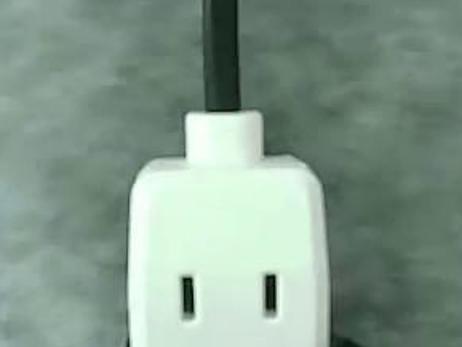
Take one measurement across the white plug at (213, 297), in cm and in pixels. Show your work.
Actual size ≈ 2.9 cm
Endpoints: (128, 297), (328, 297)
Size in pixels = 328 − 128 = 200 px
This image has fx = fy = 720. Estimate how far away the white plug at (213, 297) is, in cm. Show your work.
Depth = focal length × actual size ÷ size in pixels = 720 × 2.9 ÷ 200 = 10.4 cm
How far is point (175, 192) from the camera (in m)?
0.102
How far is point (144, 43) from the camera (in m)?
0.113
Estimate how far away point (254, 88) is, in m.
0.115
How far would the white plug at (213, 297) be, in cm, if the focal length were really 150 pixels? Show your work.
Depth = focal length × actual size ÷ size in pixels = 150 × 2.9 ÷ 200 = 2.2 cm
